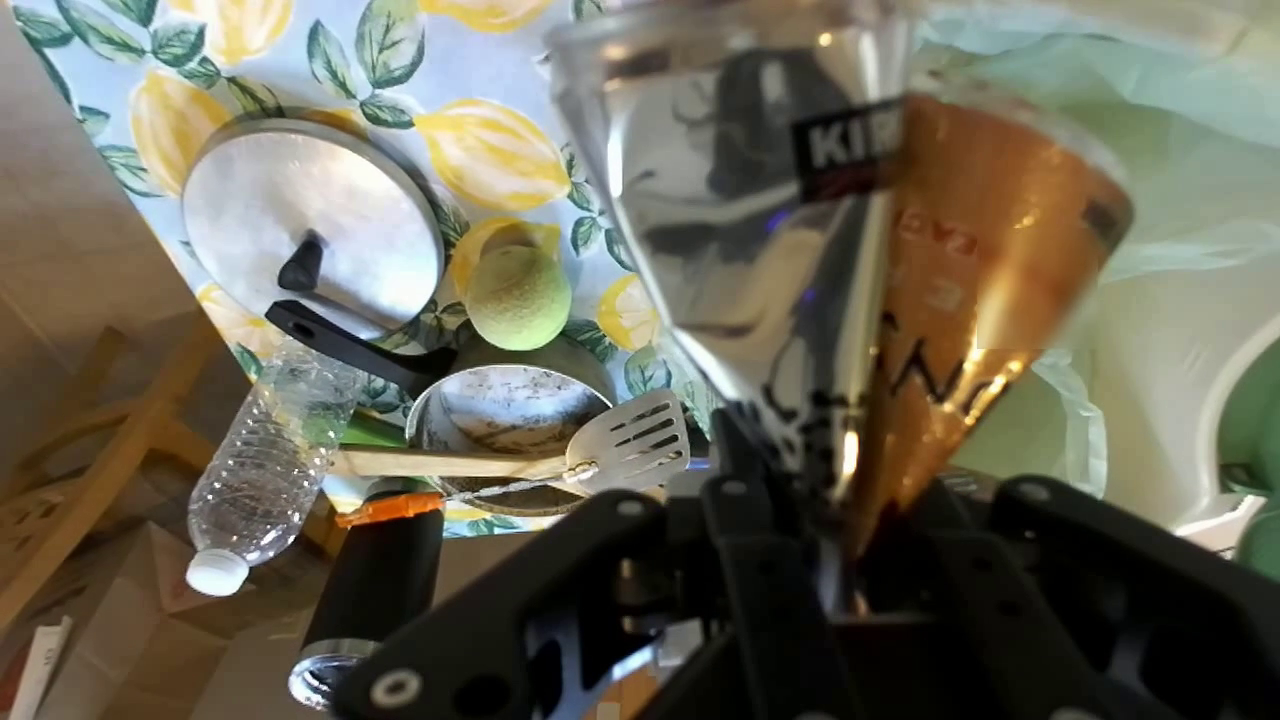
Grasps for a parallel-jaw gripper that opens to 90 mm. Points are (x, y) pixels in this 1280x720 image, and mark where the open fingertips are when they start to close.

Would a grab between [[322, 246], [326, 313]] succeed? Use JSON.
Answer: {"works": false, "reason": "blocked"}

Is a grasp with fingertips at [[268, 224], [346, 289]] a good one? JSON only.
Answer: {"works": true}

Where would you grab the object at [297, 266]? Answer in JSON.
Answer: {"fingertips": [[277, 238], [341, 273]]}

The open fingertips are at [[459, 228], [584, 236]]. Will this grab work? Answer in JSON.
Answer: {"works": false, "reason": "misses"}

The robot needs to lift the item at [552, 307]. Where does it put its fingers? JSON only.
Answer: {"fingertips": [[453, 276], [585, 307]]}

